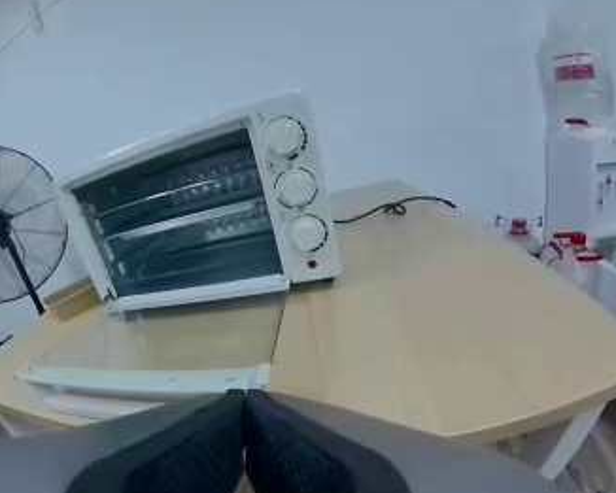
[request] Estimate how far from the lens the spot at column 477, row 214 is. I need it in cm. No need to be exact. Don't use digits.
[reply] One hundred twenty-four centimetres.
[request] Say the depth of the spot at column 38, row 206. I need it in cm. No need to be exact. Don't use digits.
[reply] Ninety-nine centimetres.
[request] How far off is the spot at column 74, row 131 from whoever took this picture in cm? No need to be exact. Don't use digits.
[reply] One hundred ten centimetres.
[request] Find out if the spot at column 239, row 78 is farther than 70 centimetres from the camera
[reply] Yes.
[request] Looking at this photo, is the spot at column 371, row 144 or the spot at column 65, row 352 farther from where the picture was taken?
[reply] The spot at column 371, row 144.
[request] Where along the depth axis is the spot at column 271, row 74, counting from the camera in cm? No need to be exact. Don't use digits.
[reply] One hundred five centimetres.
